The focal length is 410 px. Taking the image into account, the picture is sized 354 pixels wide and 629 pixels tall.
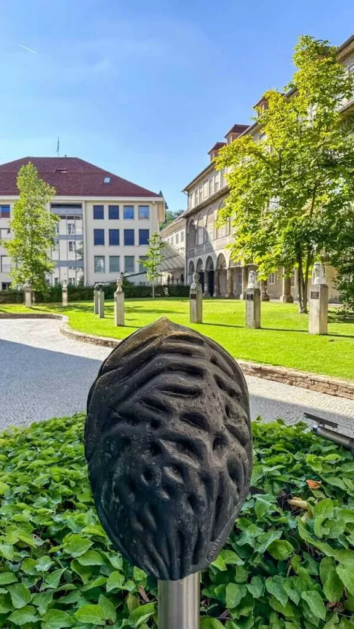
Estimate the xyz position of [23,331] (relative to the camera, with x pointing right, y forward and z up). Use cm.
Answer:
(-542, 1435, -59)

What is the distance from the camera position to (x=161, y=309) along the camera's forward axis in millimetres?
21156

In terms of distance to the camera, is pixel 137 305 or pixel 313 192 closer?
pixel 313 192

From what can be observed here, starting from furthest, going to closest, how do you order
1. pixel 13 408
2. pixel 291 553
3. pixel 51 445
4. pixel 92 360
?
pixel 92 360
pixel 13 408
pixel 51 445
pixel 291 553

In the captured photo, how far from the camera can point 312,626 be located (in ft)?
5.23

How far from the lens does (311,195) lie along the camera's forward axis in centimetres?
1606

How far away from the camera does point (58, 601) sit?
171 centimetres

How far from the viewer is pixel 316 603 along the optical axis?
5.33 ft

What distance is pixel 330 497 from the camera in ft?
8.02

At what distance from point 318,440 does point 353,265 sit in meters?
11.3

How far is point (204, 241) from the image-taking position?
39.6 metres

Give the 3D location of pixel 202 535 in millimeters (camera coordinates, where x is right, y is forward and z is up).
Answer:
(68, 1082, -588)

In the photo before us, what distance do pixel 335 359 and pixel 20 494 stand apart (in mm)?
6110

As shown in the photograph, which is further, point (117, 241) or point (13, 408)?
point (117, 241)

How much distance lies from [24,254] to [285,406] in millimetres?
24299

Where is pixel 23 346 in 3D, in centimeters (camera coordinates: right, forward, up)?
(-409, 1083, -84)

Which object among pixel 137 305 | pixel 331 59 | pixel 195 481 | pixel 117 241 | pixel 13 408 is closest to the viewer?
pixel 195 481

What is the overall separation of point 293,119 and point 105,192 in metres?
28.2

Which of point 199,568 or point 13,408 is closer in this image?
point 199,568

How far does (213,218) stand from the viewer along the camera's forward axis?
3750cm

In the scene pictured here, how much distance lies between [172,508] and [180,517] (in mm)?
32

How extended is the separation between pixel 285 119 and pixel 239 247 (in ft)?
17.8

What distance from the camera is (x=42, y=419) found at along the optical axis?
4.90m
